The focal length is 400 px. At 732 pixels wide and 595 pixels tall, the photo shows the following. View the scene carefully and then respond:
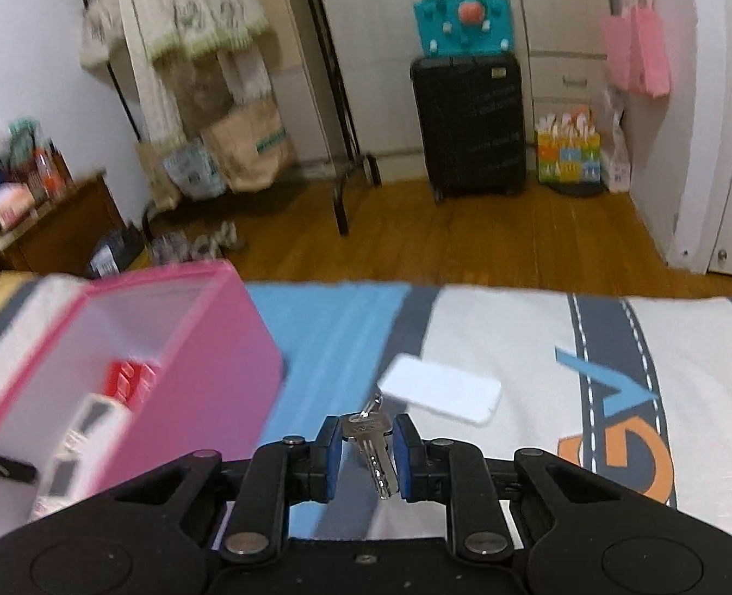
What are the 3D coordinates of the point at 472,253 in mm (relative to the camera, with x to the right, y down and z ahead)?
(309, -132, 1154)

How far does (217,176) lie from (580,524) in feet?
5.34

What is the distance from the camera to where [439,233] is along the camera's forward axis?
126.8 centimetres

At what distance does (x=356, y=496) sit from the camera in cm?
22.4

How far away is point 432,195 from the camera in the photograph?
147.3cm

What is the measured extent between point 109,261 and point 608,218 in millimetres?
1569

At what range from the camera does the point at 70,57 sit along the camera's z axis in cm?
112.8

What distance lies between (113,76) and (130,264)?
1039 mm

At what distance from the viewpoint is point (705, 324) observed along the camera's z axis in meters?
0.26

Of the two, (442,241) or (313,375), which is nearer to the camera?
(313,375)

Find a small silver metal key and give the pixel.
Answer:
(373, 447)

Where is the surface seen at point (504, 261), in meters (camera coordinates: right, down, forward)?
(0.391, -0.106, 1.099)

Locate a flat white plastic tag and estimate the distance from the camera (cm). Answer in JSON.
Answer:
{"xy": [440, 388], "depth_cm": 27.6}

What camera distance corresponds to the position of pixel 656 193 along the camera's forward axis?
1.01 metres

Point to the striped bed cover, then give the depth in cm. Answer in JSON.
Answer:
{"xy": [534, 349], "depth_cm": 28.6}

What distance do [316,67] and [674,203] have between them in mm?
1390

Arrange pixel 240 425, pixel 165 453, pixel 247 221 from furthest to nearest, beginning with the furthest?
pixel 247 221 → pixel 240 425 → pixel 165 453

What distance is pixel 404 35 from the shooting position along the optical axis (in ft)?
4.00

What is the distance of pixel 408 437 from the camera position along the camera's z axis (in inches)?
4.20

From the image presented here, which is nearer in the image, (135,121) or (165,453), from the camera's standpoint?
(165,453)
